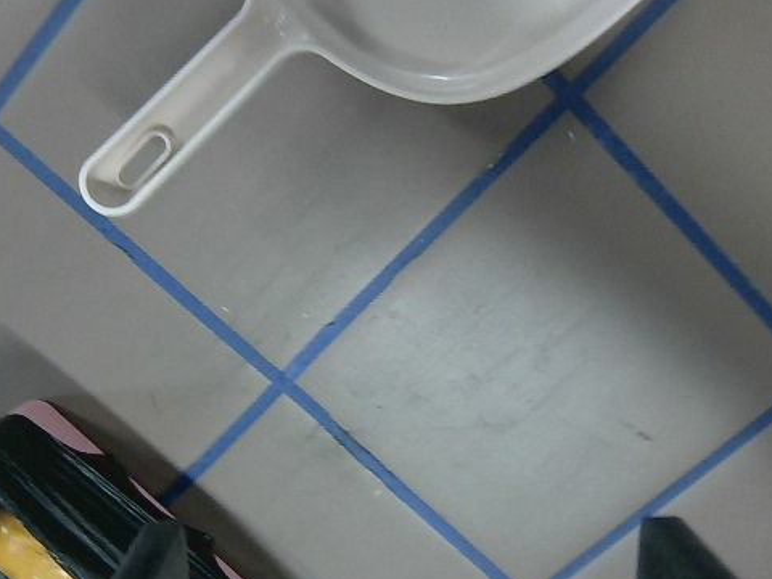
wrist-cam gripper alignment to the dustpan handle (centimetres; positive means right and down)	[-9.7, -11.0]
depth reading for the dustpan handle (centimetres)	37.1
